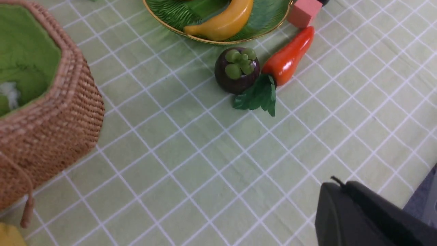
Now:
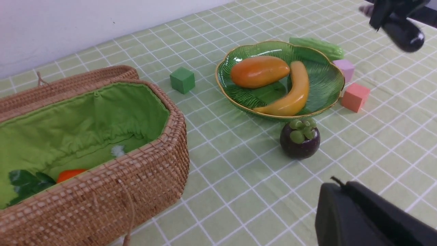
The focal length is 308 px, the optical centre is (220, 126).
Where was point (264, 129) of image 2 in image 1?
[197, 54]
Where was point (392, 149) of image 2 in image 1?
[334, 77]
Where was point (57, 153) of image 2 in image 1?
out of view
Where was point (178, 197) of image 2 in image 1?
[91, 147]
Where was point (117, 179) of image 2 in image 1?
out of view
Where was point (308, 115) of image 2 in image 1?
[249, 40]
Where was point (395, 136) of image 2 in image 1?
[340, 61]
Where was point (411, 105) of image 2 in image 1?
[363, 22]
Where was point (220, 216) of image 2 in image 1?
[143, 164]
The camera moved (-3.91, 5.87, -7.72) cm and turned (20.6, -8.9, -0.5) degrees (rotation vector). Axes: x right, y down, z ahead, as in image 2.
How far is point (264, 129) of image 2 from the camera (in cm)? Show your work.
Match in image 1: (197, 54)
Lens distortion: small
Corrected for the turn = (197, 54) rotated by (-20.6, 8.9, 0.5) degrees = (246, 166)
Disparity in y = 166 − 129 = 37 px
Pixels from centre = 166 − 126 = 40 px
Depth = (focal length × move down − pixels from centre × move ahead) / disparity = (308 × 5.87 − 40 × (-7.72)) / 37 = (1807.96 − (-308.8)) / 37 = 2116.76 / 37 = 57.2 cm
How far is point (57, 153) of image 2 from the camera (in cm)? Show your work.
Match in image 1: out of view, so can't triangulate
Estimated depth ≈ 46.8 cm
